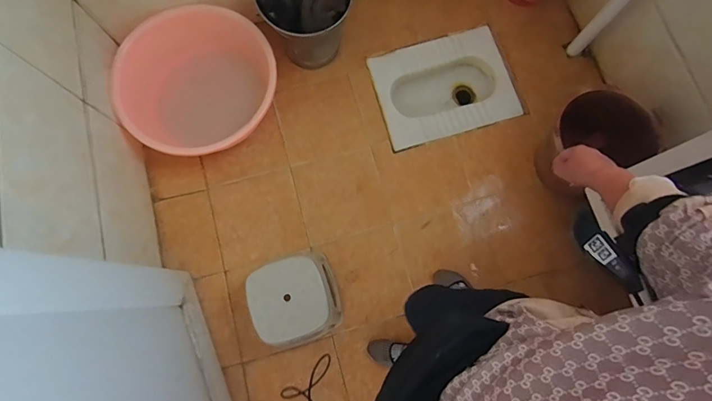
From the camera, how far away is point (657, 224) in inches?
15.08

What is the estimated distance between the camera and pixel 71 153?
3.206 ft

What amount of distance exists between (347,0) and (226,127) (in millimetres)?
586

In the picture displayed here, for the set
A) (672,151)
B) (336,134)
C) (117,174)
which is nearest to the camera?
(672,151)

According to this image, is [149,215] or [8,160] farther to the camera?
[149,215]

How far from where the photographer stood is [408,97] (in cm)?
152.6

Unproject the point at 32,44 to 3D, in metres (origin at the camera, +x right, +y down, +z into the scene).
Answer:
(-0.790, -0.380, 0.947)

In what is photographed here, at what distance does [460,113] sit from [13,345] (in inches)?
53.79

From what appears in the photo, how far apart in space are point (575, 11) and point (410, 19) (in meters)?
0.634

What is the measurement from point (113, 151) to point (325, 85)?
732mm

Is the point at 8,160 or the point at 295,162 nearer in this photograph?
the point at 8,160

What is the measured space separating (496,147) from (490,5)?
1.857 feet

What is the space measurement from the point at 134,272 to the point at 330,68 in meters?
0.938

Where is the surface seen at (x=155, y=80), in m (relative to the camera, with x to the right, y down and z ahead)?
(-0.651, -0.390, 1.262)

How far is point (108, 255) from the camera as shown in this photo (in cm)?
101.1

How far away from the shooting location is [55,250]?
843 millimetres

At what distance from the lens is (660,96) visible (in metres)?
1.221

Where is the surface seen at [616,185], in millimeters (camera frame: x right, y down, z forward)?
(341, -20, 507)

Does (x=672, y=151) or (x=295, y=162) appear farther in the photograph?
(x=295, y=162)

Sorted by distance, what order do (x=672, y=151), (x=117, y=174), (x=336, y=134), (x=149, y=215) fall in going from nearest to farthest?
(x=672, y=151), (x=117, y=174), (x=149, y=215), (x=336, y=134)

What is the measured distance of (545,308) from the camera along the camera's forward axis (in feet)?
1.414

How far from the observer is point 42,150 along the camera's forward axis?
882mm

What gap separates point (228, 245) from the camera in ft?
4.345
